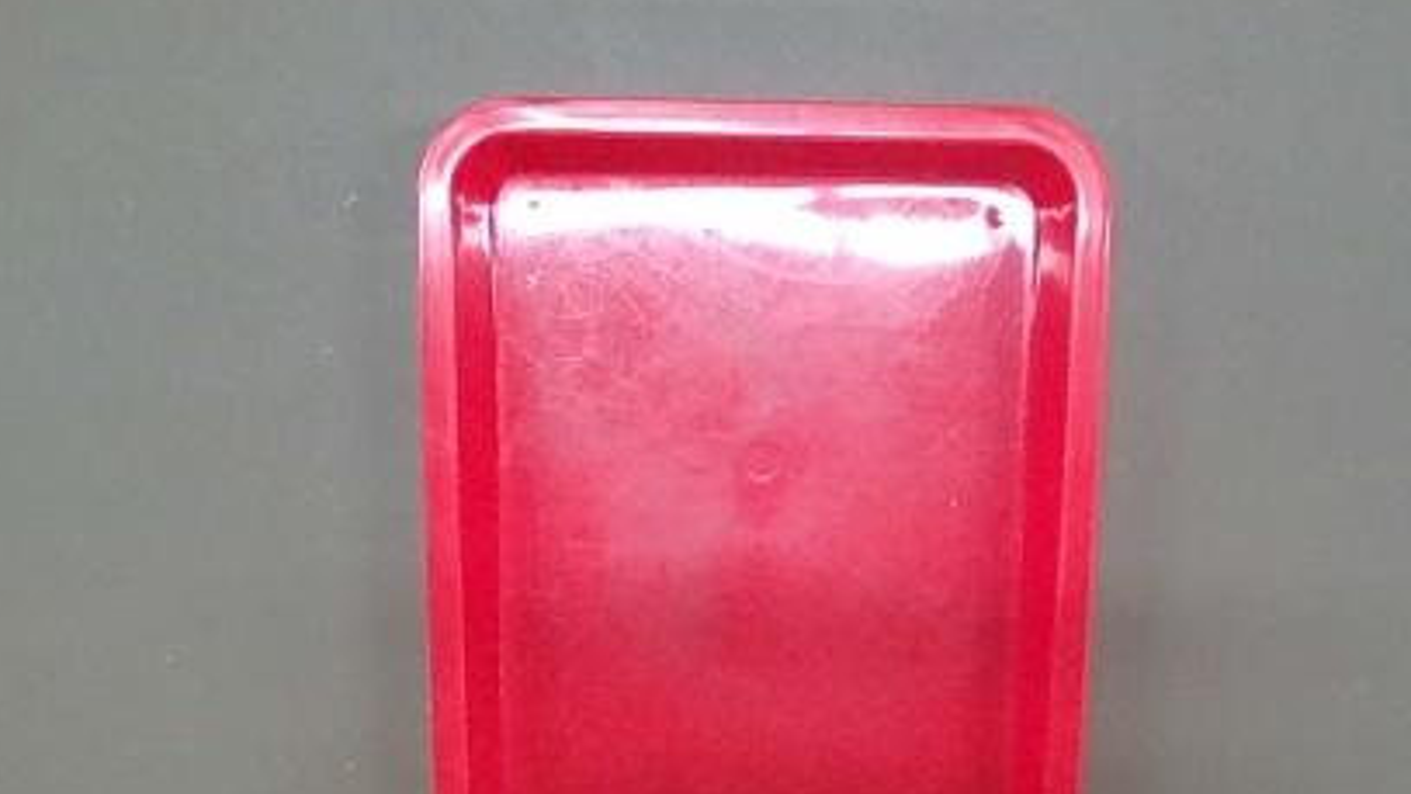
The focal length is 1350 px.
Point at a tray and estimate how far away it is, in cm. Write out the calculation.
Pixel: (764, 365)
Edges: (427, 514), (1093, 522)
Apparent size = sqrt((1093 - 427)**2 + (522 - 514)**2) = 666 px
Actual size ~ 26.2 cm
Depth = focal length * actual size / apparent size = 1350 * 26.2 / 666 = 53.1 cm
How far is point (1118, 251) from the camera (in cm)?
53.7
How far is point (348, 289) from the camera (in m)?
0.54
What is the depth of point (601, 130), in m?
0.51
